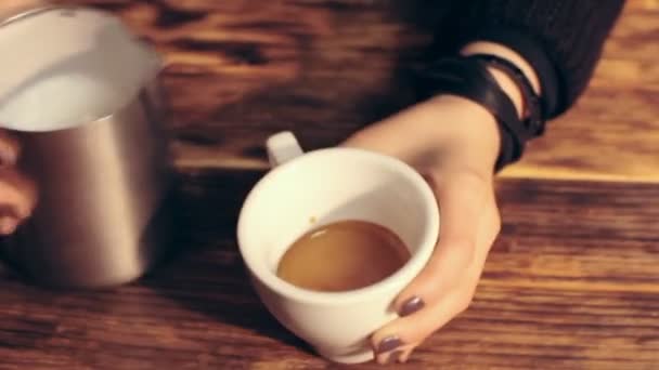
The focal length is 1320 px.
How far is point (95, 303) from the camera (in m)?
0.626
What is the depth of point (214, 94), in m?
0.727
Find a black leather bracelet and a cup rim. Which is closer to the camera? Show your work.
Black leather bracelet: pixel (479, 93), depth ≈ 66.9 cm
Cup rim: pixel (365, 290), depth ≈ 53.9 cm
Depths: 53.9 < 66.9
Closer to the camera: cup rim
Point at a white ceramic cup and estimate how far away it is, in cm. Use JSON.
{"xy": [320, 206], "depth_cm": 60.7}
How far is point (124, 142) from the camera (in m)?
0.581
